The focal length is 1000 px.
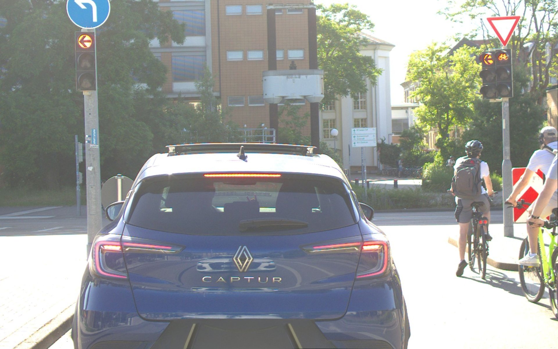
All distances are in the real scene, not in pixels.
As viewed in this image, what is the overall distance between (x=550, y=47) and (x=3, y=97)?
3812cm

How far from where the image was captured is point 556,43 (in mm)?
69283

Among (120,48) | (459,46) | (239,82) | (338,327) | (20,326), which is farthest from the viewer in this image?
(239,82)

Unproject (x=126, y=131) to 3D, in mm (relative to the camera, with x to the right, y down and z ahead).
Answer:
(-8018, -2096, 53033)

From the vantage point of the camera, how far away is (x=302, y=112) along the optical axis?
68.6 m

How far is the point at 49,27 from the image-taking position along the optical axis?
49.8m

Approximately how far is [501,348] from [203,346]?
3946mm

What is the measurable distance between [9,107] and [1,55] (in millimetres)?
3189

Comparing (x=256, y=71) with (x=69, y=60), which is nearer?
(x=69, y=60)

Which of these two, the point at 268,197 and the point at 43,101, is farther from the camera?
the point at 43,101

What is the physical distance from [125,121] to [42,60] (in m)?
5.71

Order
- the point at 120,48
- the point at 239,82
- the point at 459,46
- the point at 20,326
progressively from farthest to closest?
the point at 239,82 → the point at 459,46 → the point at 120,48 → the point at 20,326

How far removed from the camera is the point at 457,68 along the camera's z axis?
79.4m

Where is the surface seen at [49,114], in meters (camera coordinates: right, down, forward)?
(-11.60, -2.86, 50.83)

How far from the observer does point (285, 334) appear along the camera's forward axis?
4891 millimetres

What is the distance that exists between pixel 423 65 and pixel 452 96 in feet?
16.1

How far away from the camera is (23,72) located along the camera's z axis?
167 feet

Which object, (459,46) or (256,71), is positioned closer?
(459,46)

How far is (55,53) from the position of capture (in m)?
50.8

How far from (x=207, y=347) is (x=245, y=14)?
2980 inches

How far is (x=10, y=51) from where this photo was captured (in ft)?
168

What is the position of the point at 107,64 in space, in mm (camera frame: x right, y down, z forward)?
(-9090, -5656, 53353)

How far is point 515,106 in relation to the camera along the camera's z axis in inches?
1529
